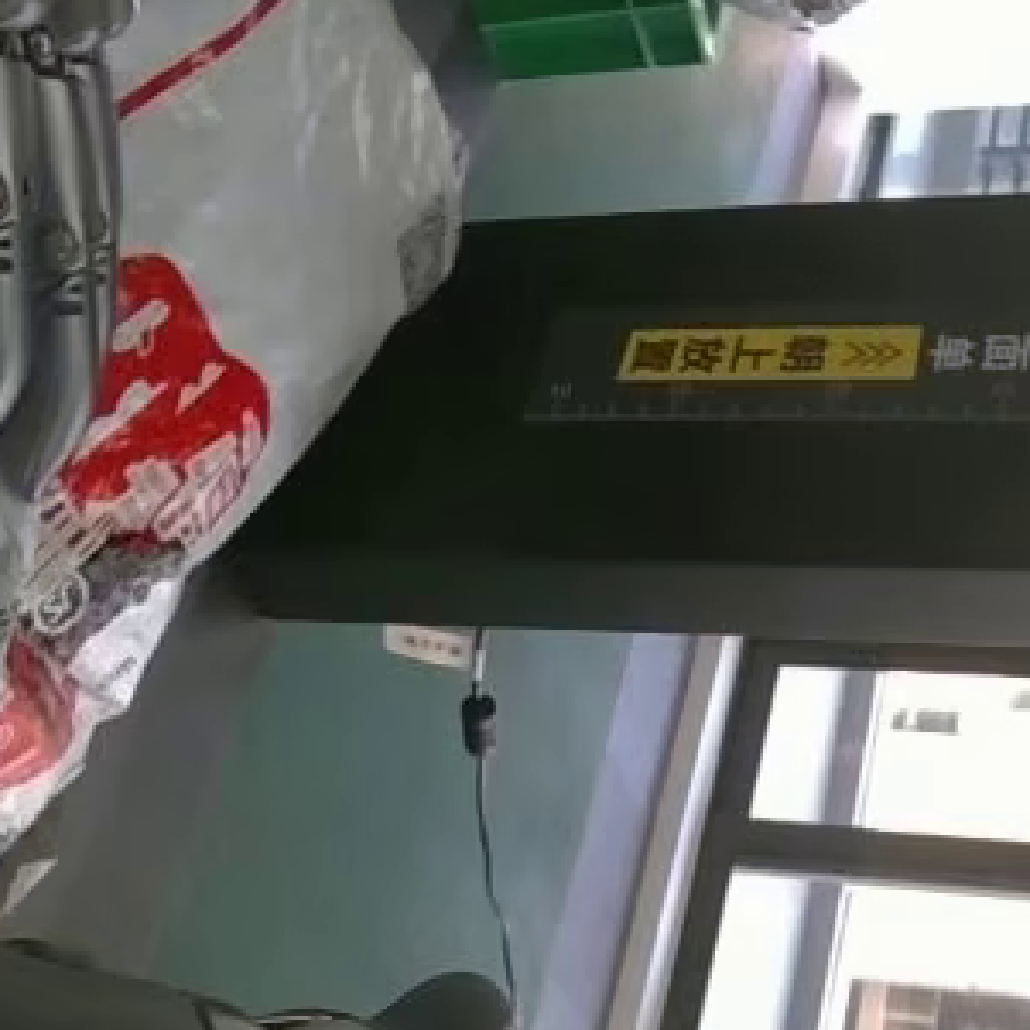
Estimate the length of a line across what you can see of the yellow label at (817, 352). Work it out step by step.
Actual size ~ 9.3 cm
Edges: (624, 352), (922, 352)
Size in the image = 922 - 624 = 298 px
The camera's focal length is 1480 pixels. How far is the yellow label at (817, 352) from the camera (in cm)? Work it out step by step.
Distance from the camera = focal length * actual size / size in the image = 1480 * 9.3 / 298 = 46.2 cm
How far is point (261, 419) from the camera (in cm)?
40.2
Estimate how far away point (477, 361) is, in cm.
47.5
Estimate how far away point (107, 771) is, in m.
0.422
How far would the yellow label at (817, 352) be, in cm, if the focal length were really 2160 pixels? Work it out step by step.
Distance from the camera = focal length * actual size / size in the image = 2160 * 9.3 / 298 = 67.4 cm
